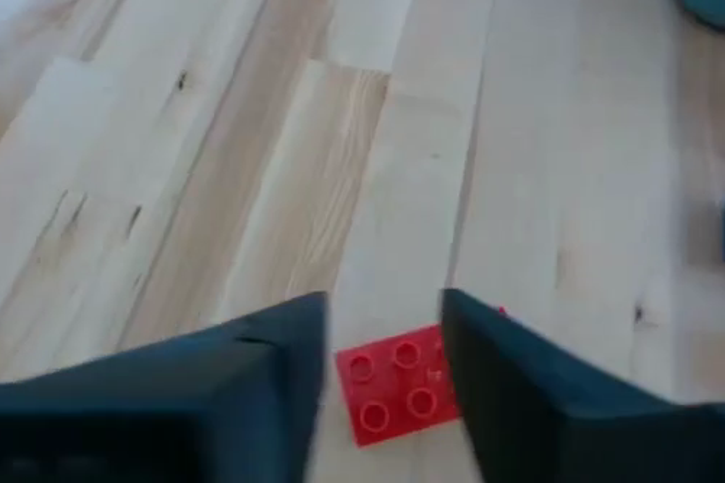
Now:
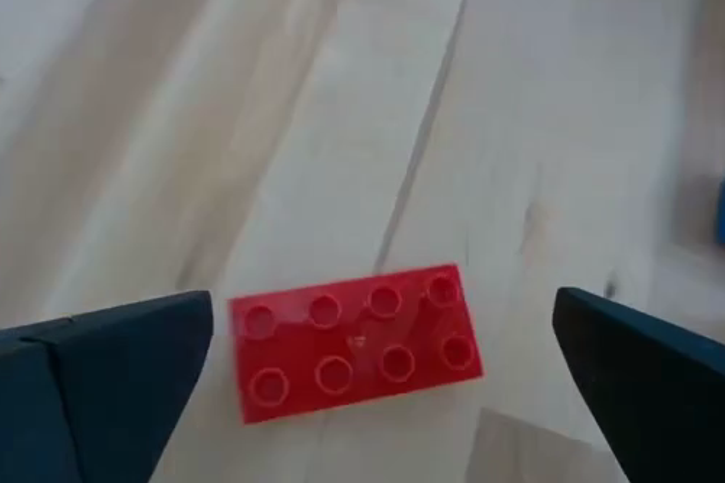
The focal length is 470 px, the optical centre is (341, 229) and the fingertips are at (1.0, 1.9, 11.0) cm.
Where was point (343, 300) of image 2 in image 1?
[420, 344]
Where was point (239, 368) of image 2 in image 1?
[349, 405]
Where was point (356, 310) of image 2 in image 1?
[431, 351]
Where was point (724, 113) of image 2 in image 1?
[715, 150]
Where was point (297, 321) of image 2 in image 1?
[388, 365]
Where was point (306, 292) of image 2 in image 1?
[391, 342]
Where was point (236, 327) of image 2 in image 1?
[343, 375]
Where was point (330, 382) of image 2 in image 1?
[419, 408]
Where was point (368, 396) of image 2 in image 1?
[450, 417]
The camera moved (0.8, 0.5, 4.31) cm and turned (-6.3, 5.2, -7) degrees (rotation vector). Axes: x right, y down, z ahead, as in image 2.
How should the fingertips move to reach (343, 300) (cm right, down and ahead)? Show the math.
Same point in image 1: (420, 344)
Lens distortion: small
Corrected for the turn = (420, 344) rotated by (6.3, -5.2, 7) degrees = (365, 296)
Disparity in x = 365 - 343 = 22 px
Pixels from centre = 365 - 341 = 24 px
Depth = (focal length * move right - pixels from centre * move ahead) / disparity = (470 * 0.8 - 24 * 4.31) / 22 = (376 - 103.44) / 22 = 272.56 / 22 = 12.4 cm
Right of the camera = (x - centre x) * depth / focal length = (343 - 341) * 12.4 / 470 = 0.1 cm
Down from the camera = (y - centre y) * depth / focal length = (300 - 229) * 12.4 / 470 = 1.9 cm
From the fingertips = (right, down, depth) - fingertips = (0.1, 1.9, 12.4) - (1.0, 1.9, 11.0) = (-0.9, 0.0, 1.4) cm
Is that point where the fingertips would close? maybe
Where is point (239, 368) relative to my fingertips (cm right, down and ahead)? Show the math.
Same point in image 1: (349, 405)
Lens distortion: small
Corrected for the turn = (349, 405) rotated by (6.3, -5.2, 7) degrees = (289, 346)
Disparity in x = 289 - 239 = 50 px
Pixels from centre = 289 - 341 = -52 px
Depth = (focal length * move right - pixels from centre * move ahead) / disparity = (470 * 0.8 - (-52) * 4.31) / 50 = (376 - (-224.12)) / 50 = 600.12 / 50 = 12.0 cm
Right of the camera = (x - centre x) * depth / focal length = (239 - 341) * 12.0 / 470 = -2.6 cm
Down from the camera = (y - centre y) * depth / focal length = (368 - 229) * 12.0 / 470 = 3.5 cm
From the fingertips = (right, down, depth) - fingertips = (-2.6, 3.5, 12.0) - (1.0, 1.9, 11.0) = (-3.6, 1.6, 1.0) cm
Is that point where the fingertips would close? no
